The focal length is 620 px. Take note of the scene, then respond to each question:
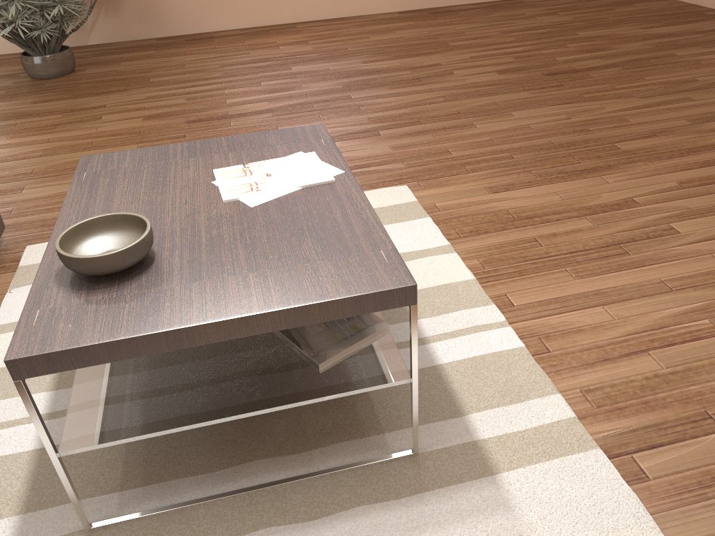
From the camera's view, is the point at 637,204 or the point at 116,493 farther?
the point at 637,204

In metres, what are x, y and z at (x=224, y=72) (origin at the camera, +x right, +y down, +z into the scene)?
(-1.10, -1.62, 5.12)

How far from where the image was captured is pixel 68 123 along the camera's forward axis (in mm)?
4230

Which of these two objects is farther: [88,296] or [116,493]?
[116,493]

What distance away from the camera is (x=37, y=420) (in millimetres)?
1315

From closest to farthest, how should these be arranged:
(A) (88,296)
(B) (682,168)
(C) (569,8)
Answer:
(A) (88,296) → (B) (682,168) → (C) (569,8)

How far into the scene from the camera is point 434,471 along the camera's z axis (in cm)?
161

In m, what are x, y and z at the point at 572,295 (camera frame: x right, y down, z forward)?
(0.78, 0.10, 2.23)

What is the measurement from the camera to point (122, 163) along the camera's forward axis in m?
2.06

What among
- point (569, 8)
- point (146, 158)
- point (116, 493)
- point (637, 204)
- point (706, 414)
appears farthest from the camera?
point (569, 8)

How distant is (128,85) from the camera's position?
494cm

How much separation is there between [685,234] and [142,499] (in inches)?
88.5

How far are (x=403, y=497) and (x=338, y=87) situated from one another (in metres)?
3.57

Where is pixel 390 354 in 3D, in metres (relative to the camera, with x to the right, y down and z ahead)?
(0.09, 0.22, 1.61)

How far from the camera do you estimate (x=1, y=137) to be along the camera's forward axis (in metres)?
4.06

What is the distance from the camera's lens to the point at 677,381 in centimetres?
184

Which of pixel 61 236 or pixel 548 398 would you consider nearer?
pixel 61 236

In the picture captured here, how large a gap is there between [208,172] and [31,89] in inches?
154

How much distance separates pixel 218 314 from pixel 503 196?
6.36 ft

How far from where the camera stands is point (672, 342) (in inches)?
78.3

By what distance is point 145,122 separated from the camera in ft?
13.6

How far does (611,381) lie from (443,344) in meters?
0.52

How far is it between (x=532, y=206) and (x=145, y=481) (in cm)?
199
